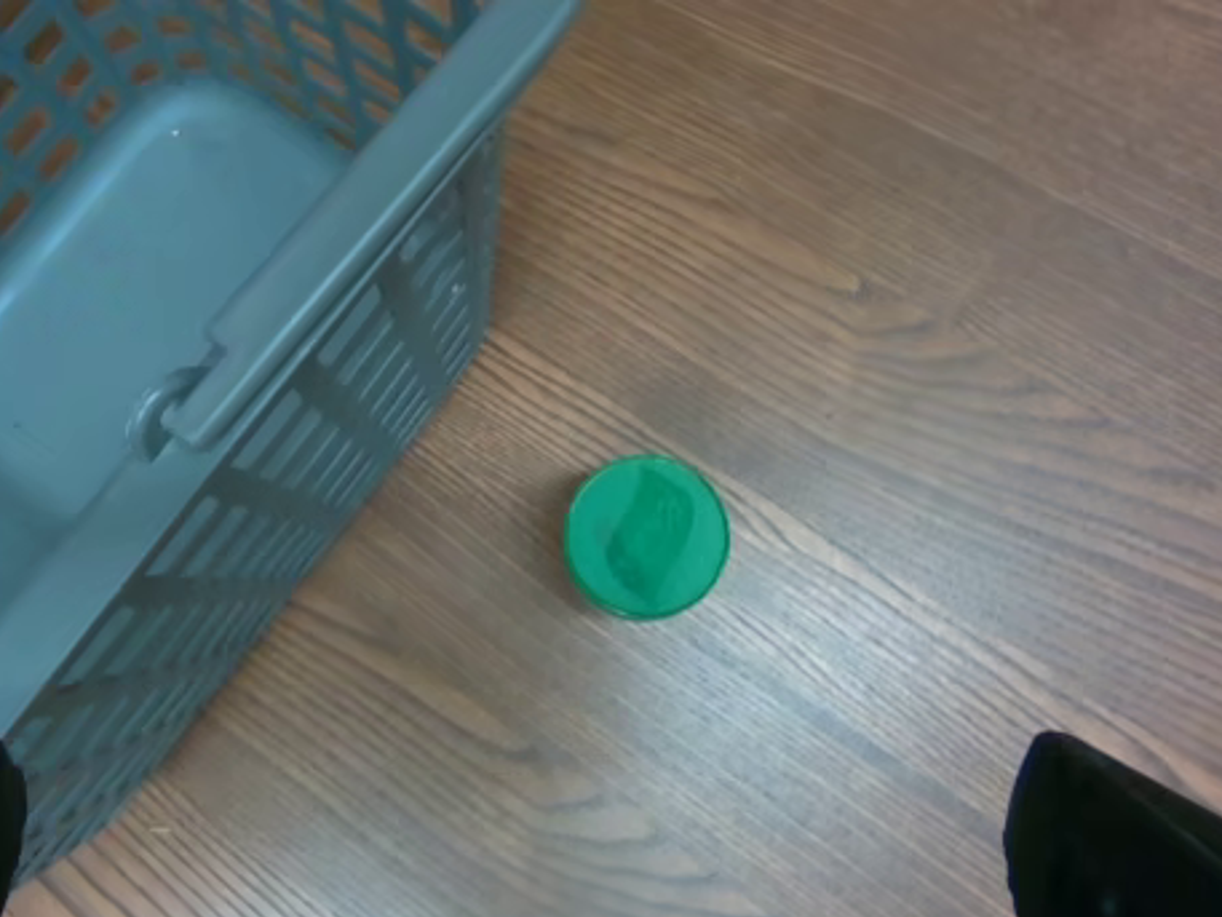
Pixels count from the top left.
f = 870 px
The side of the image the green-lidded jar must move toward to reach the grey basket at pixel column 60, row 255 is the left.
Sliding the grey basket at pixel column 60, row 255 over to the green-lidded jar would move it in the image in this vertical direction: down.
